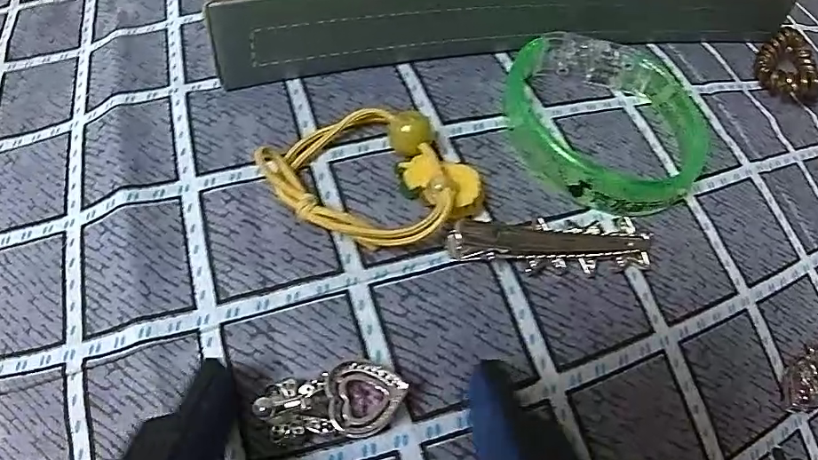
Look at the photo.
To guard the purple heart against a sideways collision with the silver hair clip, on which side of the purple heart should a bumper go, left or right?
Right.
To swap the places of the silver hair clip and the purple heart, which way in the image must the purple heart move, right or left?
Right.
If this photo were turned upside down, which would then appear higher in it: the purple heart or the silver hair clip?
The purple heart.
